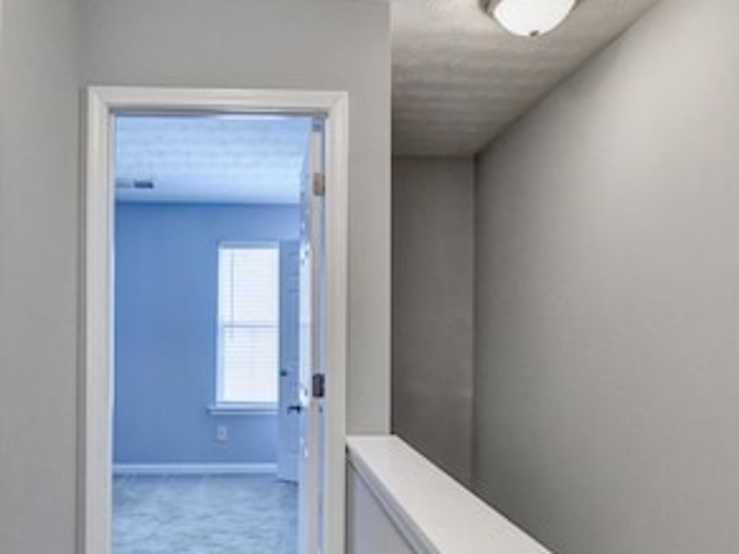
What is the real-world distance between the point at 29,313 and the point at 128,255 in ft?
15.6

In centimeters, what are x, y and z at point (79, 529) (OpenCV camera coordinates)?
(-98, 85, 221)

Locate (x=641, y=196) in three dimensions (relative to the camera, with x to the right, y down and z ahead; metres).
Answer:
(1.02, -0.29, 2.78)

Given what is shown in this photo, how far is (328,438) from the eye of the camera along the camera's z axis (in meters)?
2.39

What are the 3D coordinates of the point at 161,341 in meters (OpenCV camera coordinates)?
(-1.97, 0.63, 6.42)

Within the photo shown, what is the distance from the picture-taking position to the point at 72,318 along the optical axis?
2.25 metres

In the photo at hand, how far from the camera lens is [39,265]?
195cm

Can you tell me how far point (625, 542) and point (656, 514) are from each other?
0.26 m

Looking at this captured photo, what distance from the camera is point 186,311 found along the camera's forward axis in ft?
21.3

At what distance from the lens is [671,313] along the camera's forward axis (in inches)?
99.6

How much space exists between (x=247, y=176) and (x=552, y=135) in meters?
2.79

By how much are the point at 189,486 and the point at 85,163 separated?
4154 mm

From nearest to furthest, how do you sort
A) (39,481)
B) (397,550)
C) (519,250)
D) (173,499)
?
(397,550)
(39,481)
(519,250)
(173,499)

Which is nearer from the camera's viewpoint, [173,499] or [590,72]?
[590,72]

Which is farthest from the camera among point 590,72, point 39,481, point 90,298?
point 590,72

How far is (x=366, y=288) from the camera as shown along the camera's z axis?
8.16 feet

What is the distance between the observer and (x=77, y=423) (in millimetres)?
2253

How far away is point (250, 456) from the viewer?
6.47 m

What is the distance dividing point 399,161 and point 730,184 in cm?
296

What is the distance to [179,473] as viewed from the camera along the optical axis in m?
6.25

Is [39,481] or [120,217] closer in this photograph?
[39,481]

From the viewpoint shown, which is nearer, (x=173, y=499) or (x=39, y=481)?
(x=39, y=481)

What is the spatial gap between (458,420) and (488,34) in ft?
9.06
